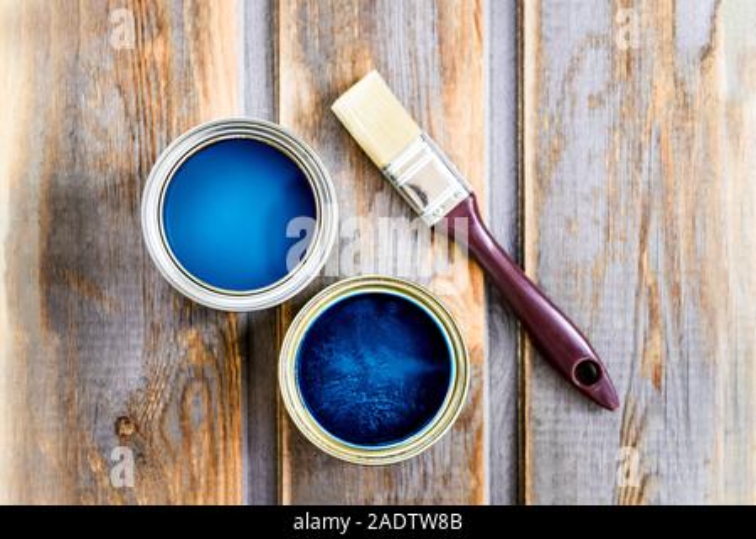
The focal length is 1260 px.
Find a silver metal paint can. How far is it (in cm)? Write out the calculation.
Pixel: (317, 234)
Edges: (142, 204), (337, 224)
Size in the image = √((337 − 142)² + (224 − 204)²) = 196 px
Real size ≈ 10.1 cm
Depth = focal length × real size ÷ size in the image = 1260 × 10.1 ÷ 196 = 64.9 cm
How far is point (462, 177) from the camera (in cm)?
68.7
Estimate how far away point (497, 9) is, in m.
0.696
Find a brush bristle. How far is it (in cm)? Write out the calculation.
Pixel: (376, 118)
Edges: (354, 85), (399, 152)
Size in the image = √((399 − 354)² + (152 − 85)²) = 81 px
Real size ≈ 4.3 cm
Depth = focal length × real size ÷ size in the image = 1260 × 4.3 ÷ 81 = 66.9 cm
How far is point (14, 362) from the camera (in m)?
0.693
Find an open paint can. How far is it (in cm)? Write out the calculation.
Pixel: (239, 214)
Edges: (143, 192), (335, 236)
Size in the image = √((335 − 143)² + (236 − 192)²) = 197 px
Real size ≈ 10.2 cm
Depth = focal length × real size ÷ size in the image = 1260 × 10.2 ÷ 197 = 65.2 cm
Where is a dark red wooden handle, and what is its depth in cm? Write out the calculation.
Pixel: (536, 310)
Edges: (455, 208), (615, 408)
Size in the image = √((615 − 455)² + (408 − 208)²) = 256 px
Real size ≈ 13.9 cm
Depth = focal length × real size ÷ size in the image = 1260 × 13.9 ÷ 256 = 68.4 cm
